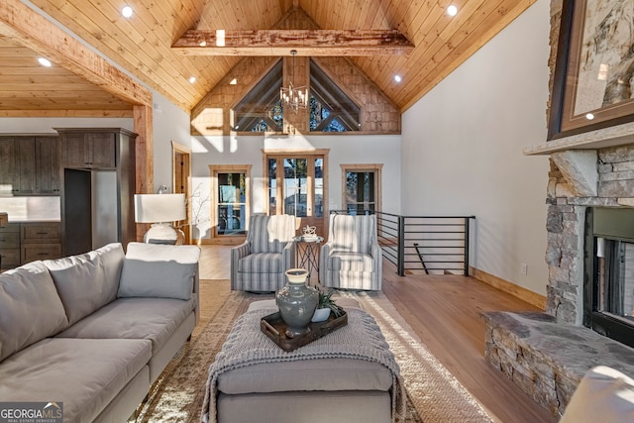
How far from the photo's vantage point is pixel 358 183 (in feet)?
26.7

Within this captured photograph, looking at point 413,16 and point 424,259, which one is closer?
point 413,16

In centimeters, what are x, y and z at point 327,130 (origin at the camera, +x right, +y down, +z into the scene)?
(27, -208, 803)

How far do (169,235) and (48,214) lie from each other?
325cm

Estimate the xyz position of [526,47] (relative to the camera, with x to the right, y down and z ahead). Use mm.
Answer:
(2341, -1837, 3506)

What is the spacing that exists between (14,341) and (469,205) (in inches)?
199

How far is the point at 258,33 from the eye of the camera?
17.0 ft

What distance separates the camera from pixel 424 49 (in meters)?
5.21

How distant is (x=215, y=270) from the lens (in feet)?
17.2

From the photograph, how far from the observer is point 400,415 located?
157 centimetres

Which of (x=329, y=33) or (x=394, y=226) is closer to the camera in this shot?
(x=329, y=33)

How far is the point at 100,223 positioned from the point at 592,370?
6.52 m

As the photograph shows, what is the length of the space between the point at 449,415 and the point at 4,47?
19.4 feet

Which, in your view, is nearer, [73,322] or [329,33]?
[73,322]

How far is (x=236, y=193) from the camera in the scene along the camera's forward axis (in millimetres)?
8133

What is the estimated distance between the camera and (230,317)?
3.22m

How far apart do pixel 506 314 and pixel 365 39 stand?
15.4 ft

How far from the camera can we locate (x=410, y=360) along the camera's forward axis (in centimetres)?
238

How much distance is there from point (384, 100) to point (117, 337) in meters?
7.66

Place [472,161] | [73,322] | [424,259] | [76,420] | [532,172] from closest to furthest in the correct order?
[76,420]
[73,322]
[532,172]
[472,161]
[424,259]

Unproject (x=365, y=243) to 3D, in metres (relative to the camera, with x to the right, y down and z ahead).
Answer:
(0.67, 0.44, 4.39)

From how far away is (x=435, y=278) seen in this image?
4.66 meters

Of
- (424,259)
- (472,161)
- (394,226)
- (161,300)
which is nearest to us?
(161,300)
